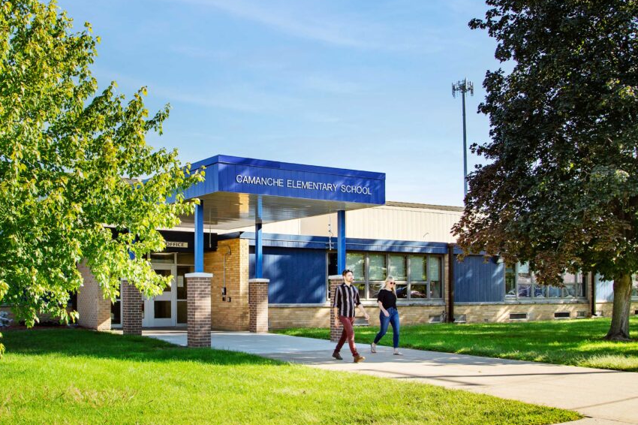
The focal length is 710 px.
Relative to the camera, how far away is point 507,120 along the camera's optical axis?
780 inches

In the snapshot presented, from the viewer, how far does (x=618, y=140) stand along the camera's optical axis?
57.2ft

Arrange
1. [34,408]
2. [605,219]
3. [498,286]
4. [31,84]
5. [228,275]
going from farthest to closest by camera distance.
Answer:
[498,286], [228,275], [605,219], [31,84], [34,408]

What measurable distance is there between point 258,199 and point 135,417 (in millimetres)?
11789

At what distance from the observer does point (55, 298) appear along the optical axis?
32.4ft

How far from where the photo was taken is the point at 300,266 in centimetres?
2625

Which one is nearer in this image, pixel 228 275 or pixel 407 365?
pixel 407 365

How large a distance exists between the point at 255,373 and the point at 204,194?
23.7 ft

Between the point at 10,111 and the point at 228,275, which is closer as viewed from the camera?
the point at 10,111

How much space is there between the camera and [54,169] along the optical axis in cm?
1041

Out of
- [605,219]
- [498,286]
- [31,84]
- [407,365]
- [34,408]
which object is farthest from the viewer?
[498,286]

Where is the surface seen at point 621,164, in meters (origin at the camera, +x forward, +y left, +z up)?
(17.78, -7.19, 1.14)

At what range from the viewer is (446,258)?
3076 cm

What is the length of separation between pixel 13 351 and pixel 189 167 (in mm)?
6140

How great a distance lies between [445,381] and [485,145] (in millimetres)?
11189

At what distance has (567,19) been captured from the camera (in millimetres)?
18794

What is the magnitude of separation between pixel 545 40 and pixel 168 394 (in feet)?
48.8

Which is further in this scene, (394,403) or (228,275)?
(228,275)

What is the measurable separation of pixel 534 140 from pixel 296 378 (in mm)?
11412

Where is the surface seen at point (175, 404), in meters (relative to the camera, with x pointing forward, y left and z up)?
(8.61, 1.77, -2.35)

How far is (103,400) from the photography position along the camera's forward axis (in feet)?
28.6

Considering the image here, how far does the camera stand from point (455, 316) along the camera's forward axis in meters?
30.8

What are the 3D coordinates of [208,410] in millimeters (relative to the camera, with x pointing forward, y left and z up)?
(8242, 1301, -2313)
